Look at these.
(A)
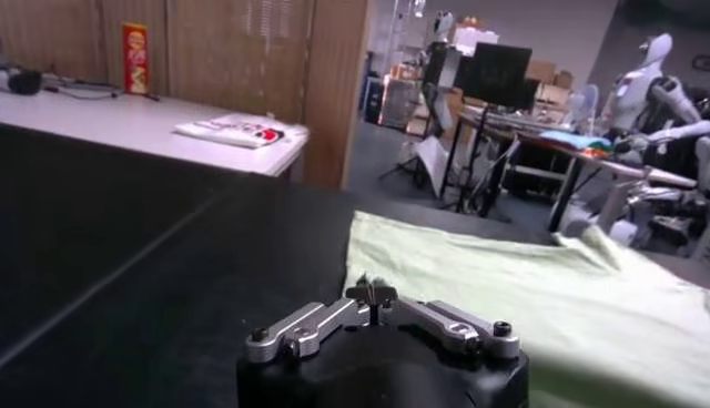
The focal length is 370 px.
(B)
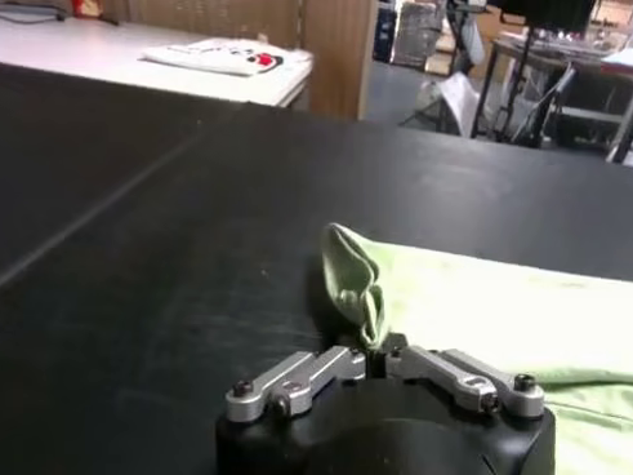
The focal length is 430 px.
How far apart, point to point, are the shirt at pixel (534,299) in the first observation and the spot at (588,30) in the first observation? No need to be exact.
8.0 m.
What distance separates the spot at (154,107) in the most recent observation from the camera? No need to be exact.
0.5 m.
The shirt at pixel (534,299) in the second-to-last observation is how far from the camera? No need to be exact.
0.4 m.
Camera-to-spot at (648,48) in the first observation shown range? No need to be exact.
2.4 m.
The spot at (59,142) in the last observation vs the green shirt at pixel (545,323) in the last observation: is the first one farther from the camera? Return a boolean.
True
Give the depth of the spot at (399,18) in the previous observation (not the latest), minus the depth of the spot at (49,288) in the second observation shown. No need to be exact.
6.5 m.
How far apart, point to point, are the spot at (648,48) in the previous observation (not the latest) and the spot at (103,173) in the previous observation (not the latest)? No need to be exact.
3.1 m.
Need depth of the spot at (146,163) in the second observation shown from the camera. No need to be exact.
0.4 m.
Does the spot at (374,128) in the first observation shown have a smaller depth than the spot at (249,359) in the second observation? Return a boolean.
False
